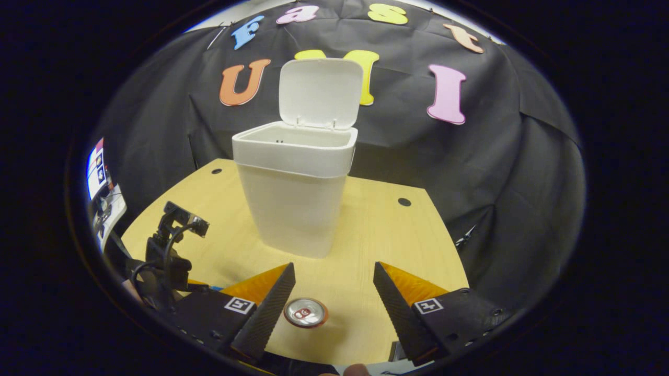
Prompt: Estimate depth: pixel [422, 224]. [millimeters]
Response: Approximately 489mm.

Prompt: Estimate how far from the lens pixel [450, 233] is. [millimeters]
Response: Pixel [450, 233] sits about 763mm away.

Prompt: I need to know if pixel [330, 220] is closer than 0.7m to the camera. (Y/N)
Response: Y

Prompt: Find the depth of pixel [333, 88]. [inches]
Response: The camera is 11.3in from pixel [333, 88].

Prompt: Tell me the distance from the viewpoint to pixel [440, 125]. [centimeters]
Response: Somewhere near 49.6cm.

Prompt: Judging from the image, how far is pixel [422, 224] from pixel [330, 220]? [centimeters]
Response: approx 36.2cm

